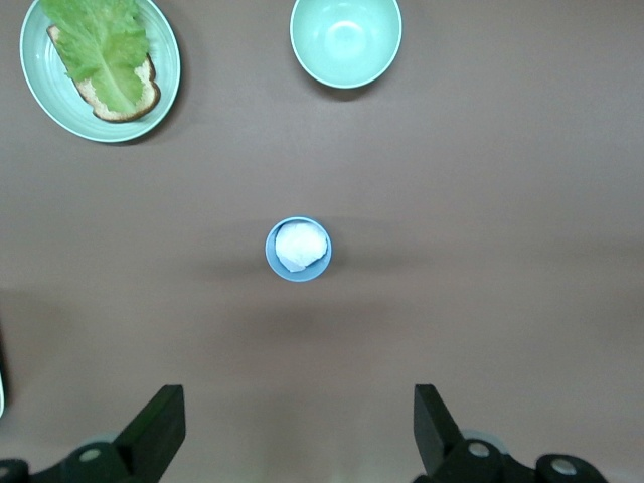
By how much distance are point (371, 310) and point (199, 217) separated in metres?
0.29

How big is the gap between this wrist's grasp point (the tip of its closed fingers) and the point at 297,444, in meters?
0.54

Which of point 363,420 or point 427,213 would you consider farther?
point 363,420

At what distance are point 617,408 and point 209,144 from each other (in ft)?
2.51

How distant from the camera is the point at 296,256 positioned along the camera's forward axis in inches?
20.14

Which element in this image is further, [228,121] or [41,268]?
[41,268]

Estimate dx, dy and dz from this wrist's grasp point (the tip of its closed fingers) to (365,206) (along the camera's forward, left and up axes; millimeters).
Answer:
(399, -69, 119)

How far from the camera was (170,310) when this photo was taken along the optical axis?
1.934 ft

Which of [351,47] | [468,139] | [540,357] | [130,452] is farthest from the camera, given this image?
[540,357]

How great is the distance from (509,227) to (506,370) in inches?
9.10

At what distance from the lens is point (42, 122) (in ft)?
1.75

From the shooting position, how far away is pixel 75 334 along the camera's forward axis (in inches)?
23.41

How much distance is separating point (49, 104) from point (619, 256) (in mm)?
839

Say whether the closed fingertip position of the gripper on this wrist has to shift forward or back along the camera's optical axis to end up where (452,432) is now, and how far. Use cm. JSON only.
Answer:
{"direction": "back", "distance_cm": 4.9}

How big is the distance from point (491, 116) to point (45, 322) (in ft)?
2.38

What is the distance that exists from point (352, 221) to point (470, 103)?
0.23m

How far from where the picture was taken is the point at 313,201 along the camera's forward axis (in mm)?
561

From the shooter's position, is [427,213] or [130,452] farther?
[427,213]

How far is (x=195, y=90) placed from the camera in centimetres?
52.8

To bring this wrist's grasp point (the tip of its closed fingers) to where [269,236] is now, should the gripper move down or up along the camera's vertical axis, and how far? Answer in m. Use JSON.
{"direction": "up", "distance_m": 0.073}

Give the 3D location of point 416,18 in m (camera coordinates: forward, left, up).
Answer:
(0.516, -0.121, 0.303)

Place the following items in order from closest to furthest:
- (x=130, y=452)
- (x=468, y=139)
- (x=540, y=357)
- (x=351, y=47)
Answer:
(x=130, y=452) < (x=351, y=47) < (x=468, y=139) < (x=540, y=357)

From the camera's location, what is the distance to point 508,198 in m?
0.56

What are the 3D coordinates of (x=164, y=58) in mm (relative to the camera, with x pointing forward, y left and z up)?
(515, 214, 249)

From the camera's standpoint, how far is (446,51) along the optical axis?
1.720ft

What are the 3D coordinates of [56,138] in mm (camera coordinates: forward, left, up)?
(538, 373, 150)

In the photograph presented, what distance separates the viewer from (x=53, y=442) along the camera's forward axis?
2.069 feet
